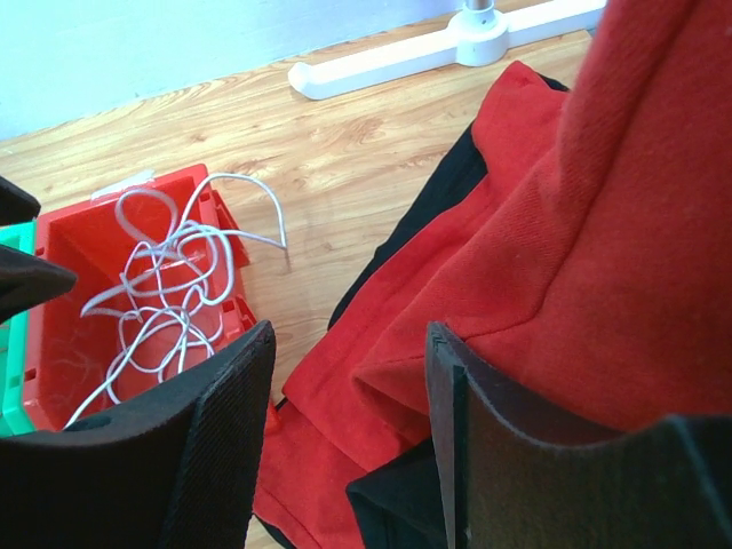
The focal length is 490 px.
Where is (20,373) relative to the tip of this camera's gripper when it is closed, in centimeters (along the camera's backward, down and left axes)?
(-12.0, 3.6, 18.5)

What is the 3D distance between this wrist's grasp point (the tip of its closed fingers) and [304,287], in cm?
22.2

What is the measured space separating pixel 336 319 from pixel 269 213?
0.134 meters

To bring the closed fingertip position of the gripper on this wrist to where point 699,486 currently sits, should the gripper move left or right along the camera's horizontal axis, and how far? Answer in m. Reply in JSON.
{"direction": "right", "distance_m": 0.026}

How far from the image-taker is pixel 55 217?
330 mm

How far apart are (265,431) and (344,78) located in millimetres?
332

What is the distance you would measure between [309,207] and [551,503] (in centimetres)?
37.0

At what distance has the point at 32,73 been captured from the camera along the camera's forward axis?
0.476m

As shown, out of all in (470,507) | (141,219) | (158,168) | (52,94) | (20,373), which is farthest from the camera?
(52,94)

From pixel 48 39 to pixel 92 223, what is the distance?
241mm

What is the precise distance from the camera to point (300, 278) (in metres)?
0.372

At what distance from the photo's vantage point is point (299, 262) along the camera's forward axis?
14.98 inches

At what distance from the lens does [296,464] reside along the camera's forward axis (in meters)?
0.290

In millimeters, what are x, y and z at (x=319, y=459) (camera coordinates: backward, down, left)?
(-287, 108, 27)

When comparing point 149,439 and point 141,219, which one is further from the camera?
point 141,219

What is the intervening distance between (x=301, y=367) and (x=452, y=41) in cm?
34.9

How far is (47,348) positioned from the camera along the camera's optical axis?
280mm

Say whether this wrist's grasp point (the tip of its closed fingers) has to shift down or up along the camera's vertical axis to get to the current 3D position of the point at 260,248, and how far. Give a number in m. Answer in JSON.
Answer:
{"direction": "up", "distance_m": 0.039}

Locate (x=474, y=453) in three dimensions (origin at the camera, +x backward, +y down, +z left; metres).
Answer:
(-0.080, 0.029, -0.018)

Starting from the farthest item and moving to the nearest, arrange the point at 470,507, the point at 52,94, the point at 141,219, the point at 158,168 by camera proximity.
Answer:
the point at 52,94, the point at 158,168, the point at 141,219, the point at 470,507

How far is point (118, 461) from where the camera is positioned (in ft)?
0.181

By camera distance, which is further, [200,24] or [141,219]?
[200,24]

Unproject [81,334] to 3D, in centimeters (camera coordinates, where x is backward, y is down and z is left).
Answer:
(-31.9, 3.9, 18.5)

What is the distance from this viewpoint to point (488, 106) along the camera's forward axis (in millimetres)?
402

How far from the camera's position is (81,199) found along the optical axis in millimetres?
454

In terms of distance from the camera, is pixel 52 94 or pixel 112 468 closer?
pixel 112 468
